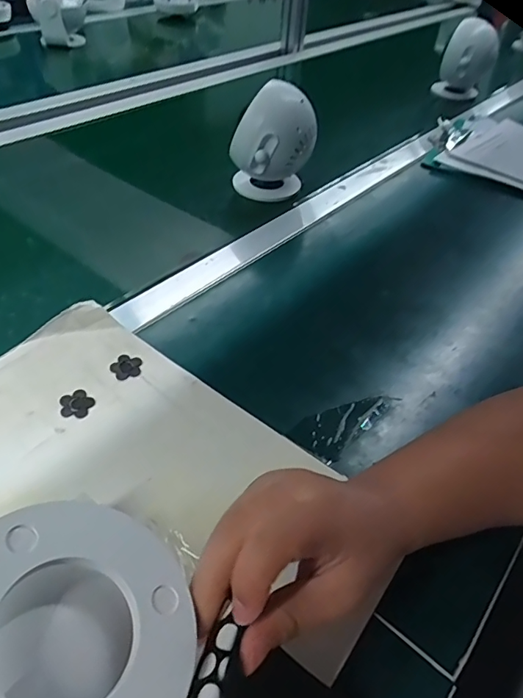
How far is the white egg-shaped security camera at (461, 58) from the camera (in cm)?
102.7
